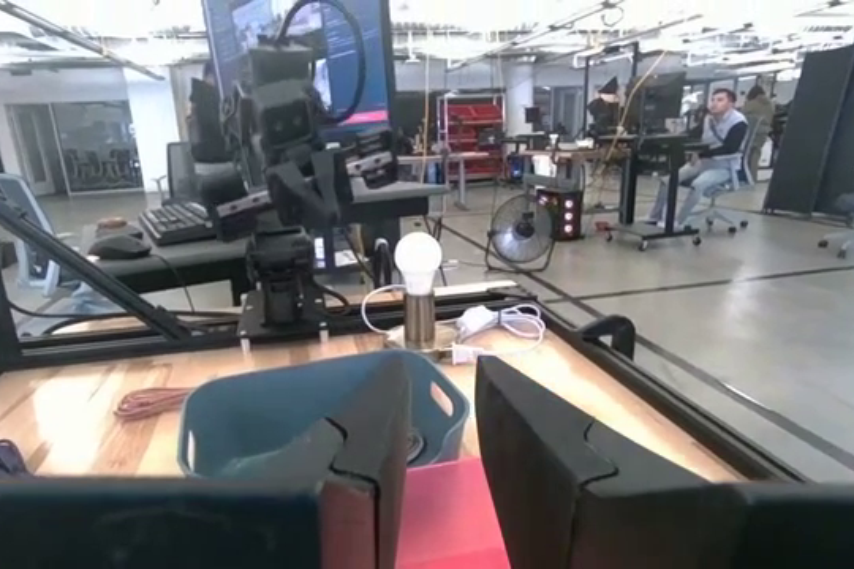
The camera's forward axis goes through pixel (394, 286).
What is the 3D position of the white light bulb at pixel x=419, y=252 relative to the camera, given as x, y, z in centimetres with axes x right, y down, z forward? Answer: [3.0, -3.9, 61.3]
